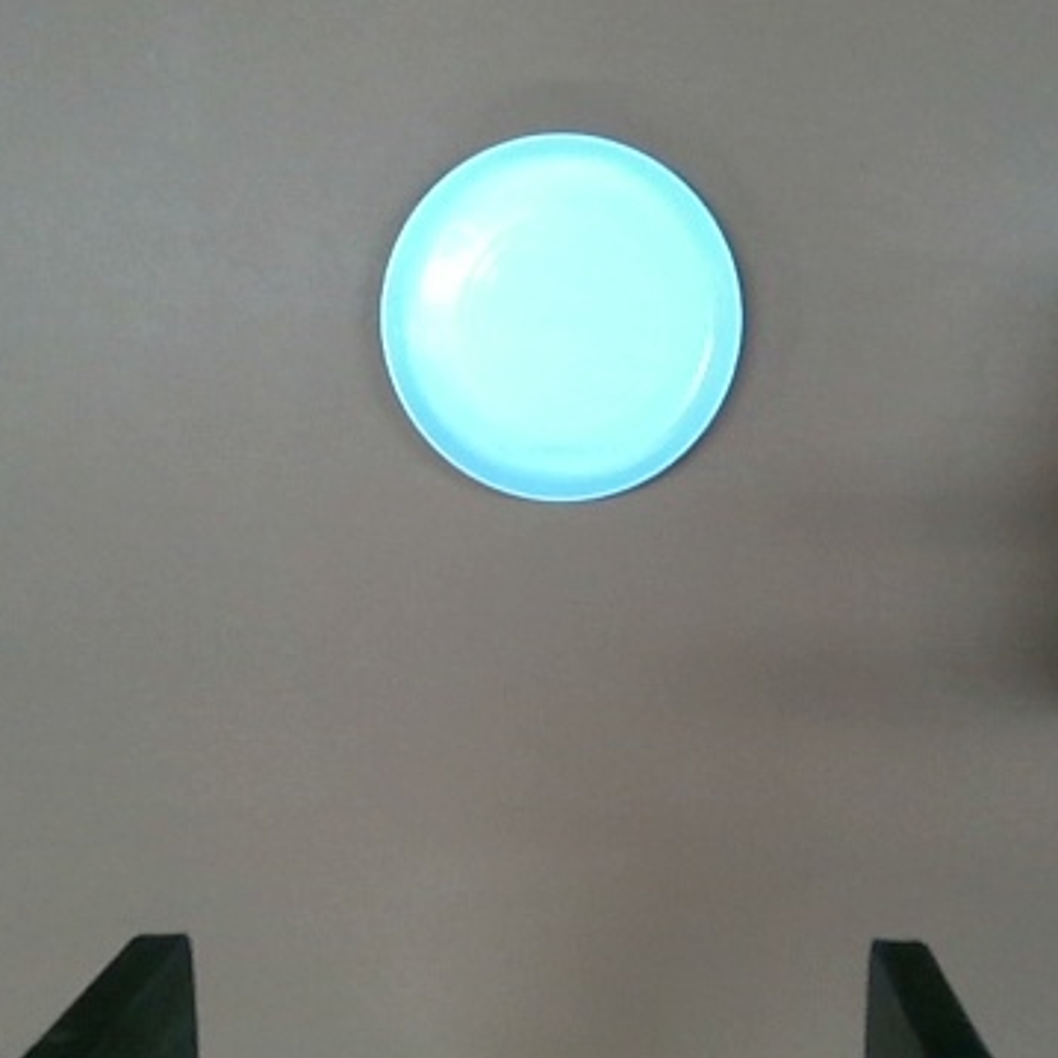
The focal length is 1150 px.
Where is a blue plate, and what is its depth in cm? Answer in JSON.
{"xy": [564, 296], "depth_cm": 59.6}
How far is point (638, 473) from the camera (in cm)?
60.6
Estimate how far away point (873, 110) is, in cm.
58.4
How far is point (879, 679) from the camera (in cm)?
64.2
